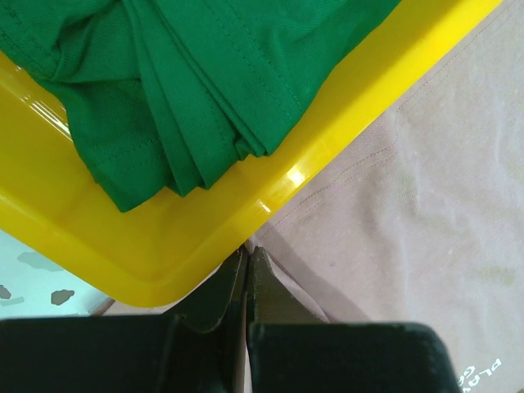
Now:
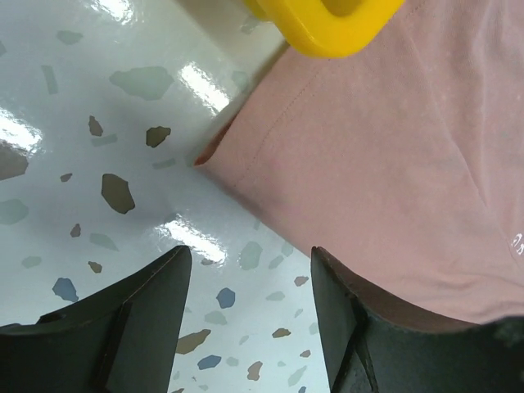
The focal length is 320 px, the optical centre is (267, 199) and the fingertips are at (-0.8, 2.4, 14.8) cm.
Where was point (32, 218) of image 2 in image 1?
out of view
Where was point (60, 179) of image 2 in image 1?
out of view
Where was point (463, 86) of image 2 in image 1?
[379, 247]
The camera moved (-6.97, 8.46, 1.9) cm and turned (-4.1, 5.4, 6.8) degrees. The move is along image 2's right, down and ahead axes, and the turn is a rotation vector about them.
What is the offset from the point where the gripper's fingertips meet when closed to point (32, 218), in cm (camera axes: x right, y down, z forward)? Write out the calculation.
In image 1: out of view, so can't triangulate
Depth by eye ≈ 13.9 cm
Right of the camera ≈ -10.4 cm
Down from the camera ≈ 0.8 cm
Offset = (right, down, depth) - fingertips = (-10.4, 0.8, 13.9) - (-0.8, 2.4, 14.8) = (-9.6, -1.6, -0.9) cm
Between the fingers? no
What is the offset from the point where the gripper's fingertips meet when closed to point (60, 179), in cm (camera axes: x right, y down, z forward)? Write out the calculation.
In image 1: out of view, so can't triangulate
Depth by eye ≈ 13.8 cm
Right of the camera = (x - centre x) × depth / focal length = (60 - 267) × 13.8 / 320 = -8.9 cm
Down from the camera = (y - centre y) × depth / focal length = (179 - 199) × 13.8 / 320 = -0.9 cm
Offset = (right, down, depth) - fingertips = (-8.9, -0.9, 13.8) - (-0.8, 2.4, 14.8) = (-8.1, -3.3, -1.0) cm
Between the fingers? no
